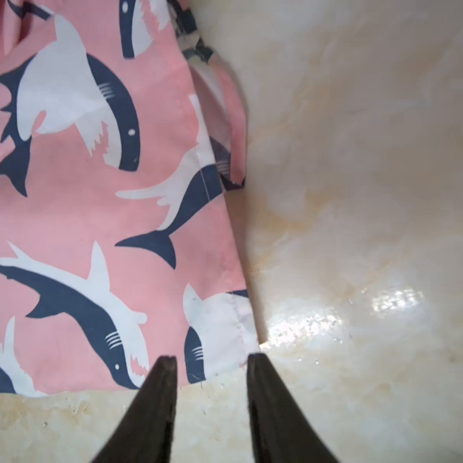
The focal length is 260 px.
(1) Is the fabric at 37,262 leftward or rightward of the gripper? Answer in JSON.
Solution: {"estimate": "left"}
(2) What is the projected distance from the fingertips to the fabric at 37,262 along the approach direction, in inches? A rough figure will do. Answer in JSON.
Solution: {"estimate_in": 4}
